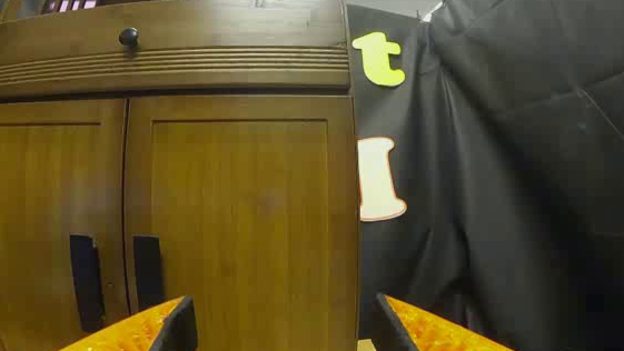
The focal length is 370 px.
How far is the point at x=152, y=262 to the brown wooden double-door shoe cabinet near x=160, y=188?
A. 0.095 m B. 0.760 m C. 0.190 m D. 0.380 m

A

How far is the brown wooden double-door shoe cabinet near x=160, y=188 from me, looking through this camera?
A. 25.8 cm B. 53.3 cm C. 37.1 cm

C

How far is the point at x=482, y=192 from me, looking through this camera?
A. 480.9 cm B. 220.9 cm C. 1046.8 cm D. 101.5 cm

D

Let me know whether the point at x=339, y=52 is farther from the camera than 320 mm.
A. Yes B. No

A

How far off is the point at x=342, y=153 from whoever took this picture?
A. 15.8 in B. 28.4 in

A

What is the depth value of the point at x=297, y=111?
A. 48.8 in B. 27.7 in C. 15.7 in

C

